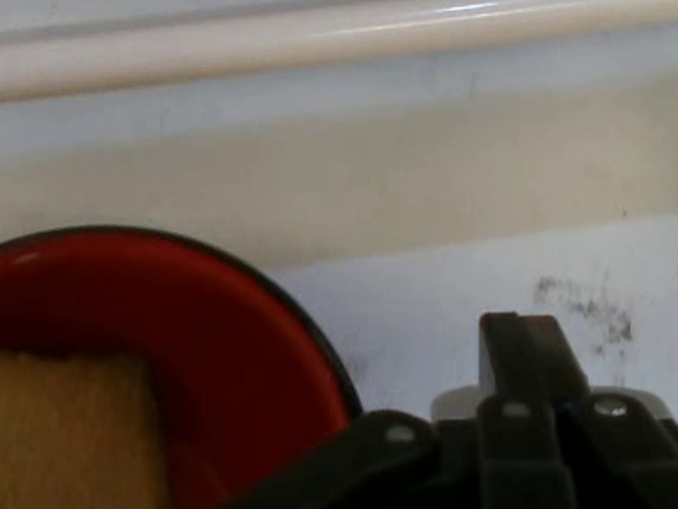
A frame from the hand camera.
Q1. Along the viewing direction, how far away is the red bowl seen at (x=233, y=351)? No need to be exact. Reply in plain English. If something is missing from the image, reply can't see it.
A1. Approximately 35 cm.

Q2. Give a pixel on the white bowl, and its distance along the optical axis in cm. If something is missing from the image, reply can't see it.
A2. can't see it

